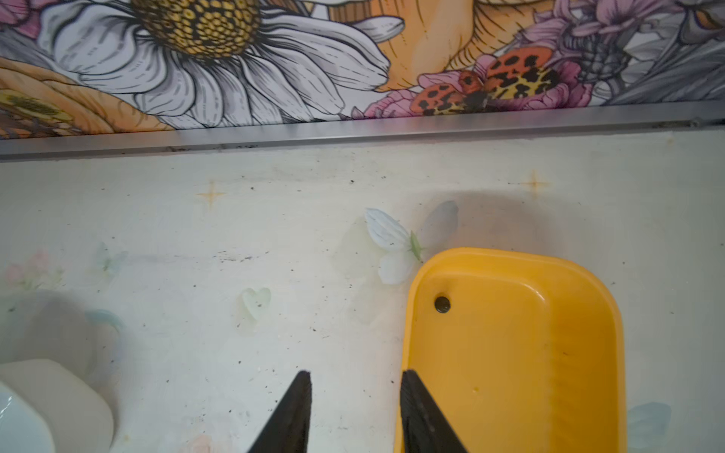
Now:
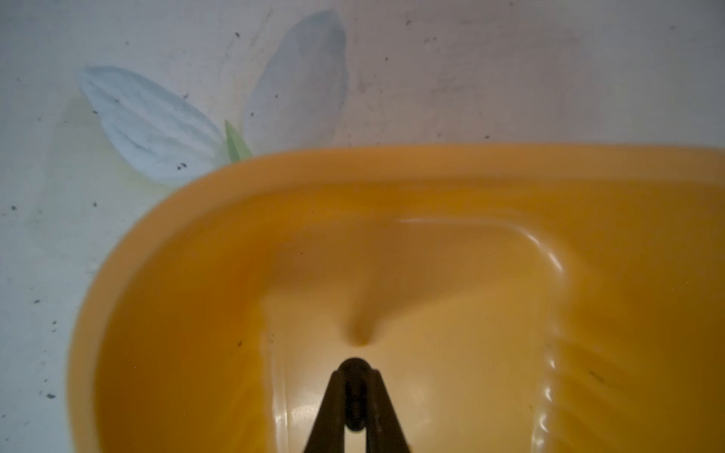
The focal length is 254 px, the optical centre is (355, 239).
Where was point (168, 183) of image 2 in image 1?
[385, 249]
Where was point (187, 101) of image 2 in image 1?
[398, 222]
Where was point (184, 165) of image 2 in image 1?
[392, 243]
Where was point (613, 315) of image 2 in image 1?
[566, 324]
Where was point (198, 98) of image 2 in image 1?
[402, 221]
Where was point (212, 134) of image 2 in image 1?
[405, 234]
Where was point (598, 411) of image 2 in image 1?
[566, 370]
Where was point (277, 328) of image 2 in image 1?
[421, 313]
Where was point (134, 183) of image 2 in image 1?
[373, 247]
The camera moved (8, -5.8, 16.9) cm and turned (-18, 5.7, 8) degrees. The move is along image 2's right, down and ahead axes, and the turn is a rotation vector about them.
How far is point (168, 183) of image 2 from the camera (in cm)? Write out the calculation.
Match in image 1: (385, 249)
Lens distortion: small
Without the rotation = (385, 249) rotated by (18, -5.7, -8) degrees = (356, 165)
Shift in x = 356 - 168 = 188 px
Pixels from centre = 356 - 355 = 1 px
Depth = (focal length · move right - pixels from centre · move ahead) / shift = (254 · 8 - 1 · 16.9) / 188 = (2032 - 16.9) / 188 = 2015.1 / 188 = 10.7 cm
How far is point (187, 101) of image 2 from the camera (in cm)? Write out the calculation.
Match in image 1: (398, 222)
Lens distortion: small, but non-square pixels can throw off triangulation
Depth by eye ≈ 10.2 cm
